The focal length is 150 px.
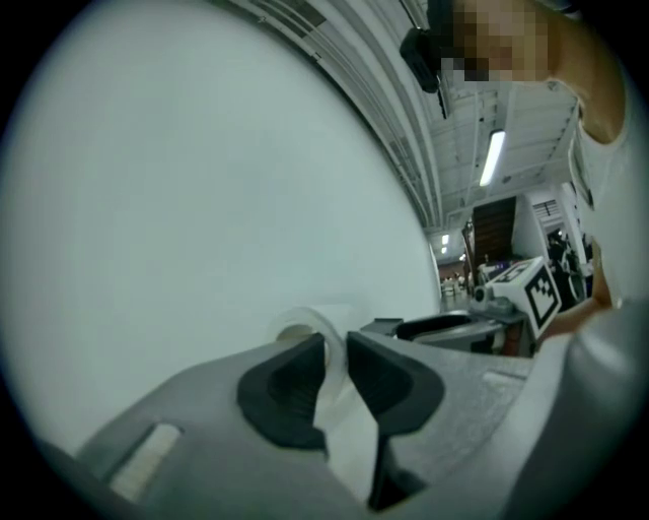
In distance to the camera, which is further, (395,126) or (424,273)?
(424,273)

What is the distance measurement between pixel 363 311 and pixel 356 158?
2.076 feet

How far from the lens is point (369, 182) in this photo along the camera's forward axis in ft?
2.236

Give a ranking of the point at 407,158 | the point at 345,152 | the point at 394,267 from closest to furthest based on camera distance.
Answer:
the point at 345,152
the point at 394,267
the point at 407,158

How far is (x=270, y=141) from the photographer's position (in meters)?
0.244

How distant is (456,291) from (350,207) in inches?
238.46

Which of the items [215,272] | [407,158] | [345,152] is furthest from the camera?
[407,158]

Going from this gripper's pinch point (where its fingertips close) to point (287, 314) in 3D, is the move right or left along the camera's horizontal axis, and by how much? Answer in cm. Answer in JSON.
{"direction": "left", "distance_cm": 3.8}

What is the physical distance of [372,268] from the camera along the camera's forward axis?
48.7 centimetres

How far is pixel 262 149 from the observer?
0.744 ft

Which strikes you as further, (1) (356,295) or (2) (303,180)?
(1) (356,295)

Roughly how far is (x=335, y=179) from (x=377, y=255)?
304mm

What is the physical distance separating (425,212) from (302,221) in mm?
3164

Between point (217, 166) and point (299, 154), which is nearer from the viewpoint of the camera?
point (217, 166)

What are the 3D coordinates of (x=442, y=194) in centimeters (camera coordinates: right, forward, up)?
(227.2, 245.9, 126.2)

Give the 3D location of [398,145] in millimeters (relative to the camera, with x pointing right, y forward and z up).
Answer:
(752, 1319, 1196)

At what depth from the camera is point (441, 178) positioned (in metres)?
2.050

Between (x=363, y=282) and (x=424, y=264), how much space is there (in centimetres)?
186.3

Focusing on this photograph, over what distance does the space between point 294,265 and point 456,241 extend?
5816mm

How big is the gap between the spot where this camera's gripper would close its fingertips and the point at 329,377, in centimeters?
4.0

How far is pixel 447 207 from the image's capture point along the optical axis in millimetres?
2859

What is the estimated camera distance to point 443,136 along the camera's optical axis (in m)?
1.315

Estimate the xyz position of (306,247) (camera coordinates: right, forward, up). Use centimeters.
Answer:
(-3.6, 27.1, 2.0)

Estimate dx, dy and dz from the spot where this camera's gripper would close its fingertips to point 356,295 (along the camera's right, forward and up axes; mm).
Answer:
(66, 263, -38)

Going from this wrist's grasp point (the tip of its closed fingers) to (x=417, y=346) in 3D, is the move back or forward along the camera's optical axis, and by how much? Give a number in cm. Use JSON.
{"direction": "back", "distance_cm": 3.9}

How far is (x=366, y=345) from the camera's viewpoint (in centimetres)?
8.4

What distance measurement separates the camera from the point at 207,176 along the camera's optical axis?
15.3 cm
